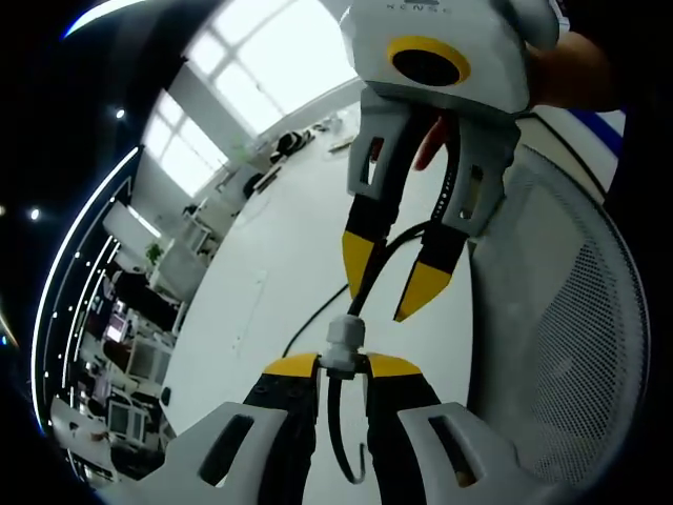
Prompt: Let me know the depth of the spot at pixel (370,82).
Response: Depth: 7.6 cm.

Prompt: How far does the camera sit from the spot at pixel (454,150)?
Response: Its depth is about 9.1 cm.

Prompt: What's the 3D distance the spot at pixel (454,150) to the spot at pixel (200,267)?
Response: Roughly 157.4 cm.

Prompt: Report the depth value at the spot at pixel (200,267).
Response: Depth: 129.4 cm.

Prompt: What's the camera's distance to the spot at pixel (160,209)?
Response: Maybe 357.6 cm.

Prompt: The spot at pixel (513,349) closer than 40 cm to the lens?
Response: Yes

